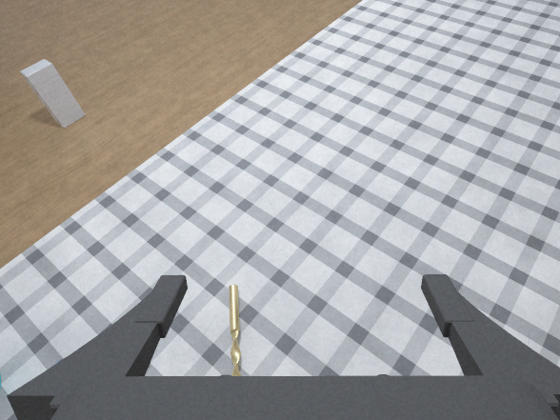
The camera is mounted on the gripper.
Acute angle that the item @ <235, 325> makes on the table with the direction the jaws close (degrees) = 82
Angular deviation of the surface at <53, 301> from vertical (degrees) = 90
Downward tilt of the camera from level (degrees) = 53
